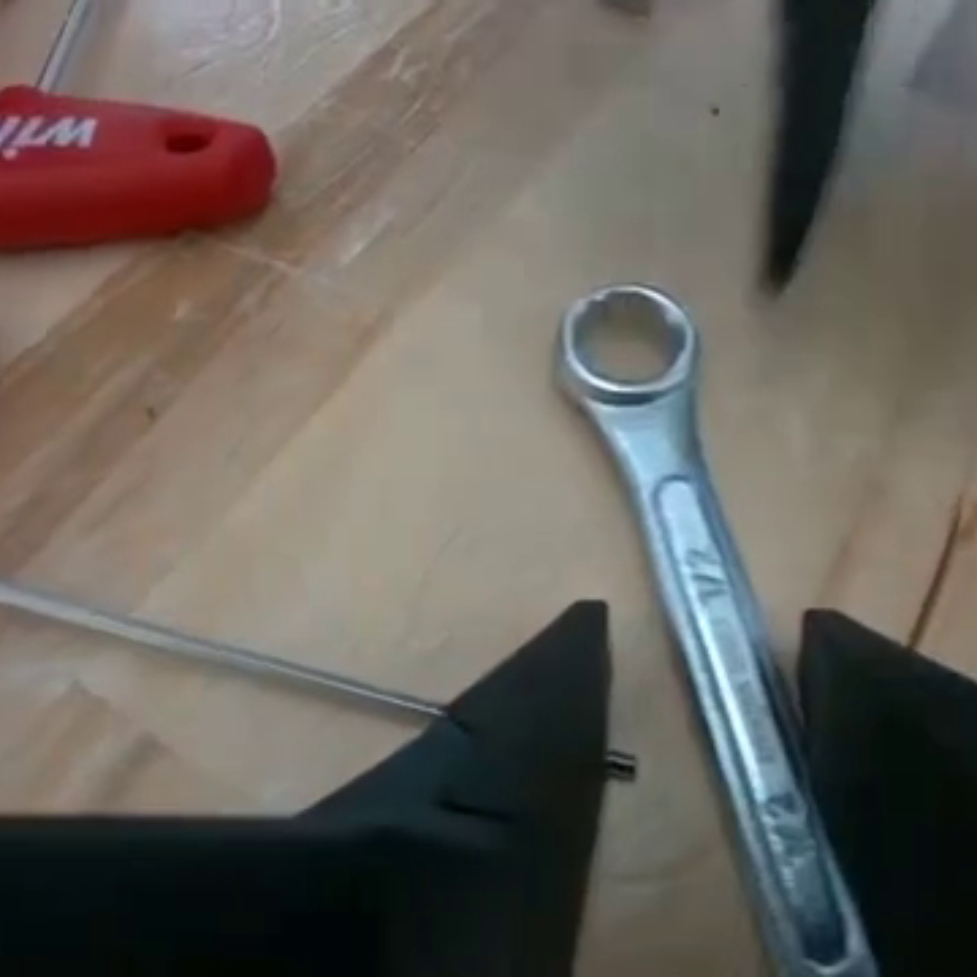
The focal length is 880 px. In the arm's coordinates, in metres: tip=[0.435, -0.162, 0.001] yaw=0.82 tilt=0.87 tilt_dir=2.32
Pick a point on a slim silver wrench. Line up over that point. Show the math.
Slim silver wrench: at (677, 530)
Going straight down, the gripper lands at: (696, 659)
Gap right in the picture ~ -0.003 m
Gap up in the picture ~ 0.018 m
Picture right, in the arm's axes = (cos(yaw), sin(yaw)) = (cos(0.82), sin(0.82)) = (0.682, 0.731)
Picture up, in the arm's axes = (-sin(yaw), cos(yaw)) = (-0.731, 0.682)
Move = gap right * picture right + gap up * picture up = -0.003 * (0.682, 0.731) + 0.018 * (-0.731, 0.682) = (-0.015, 0.010) m
New position = tip + move = (0.435, -0.162) + (-0.015, 0.010) = (0.420, -0.152) m
Length of the move = sqrt((-0.015)**2 + 0.010**2) = 0.018 m
Lined up already (within 0.02 m)? 0.018 < 0.02, so yes
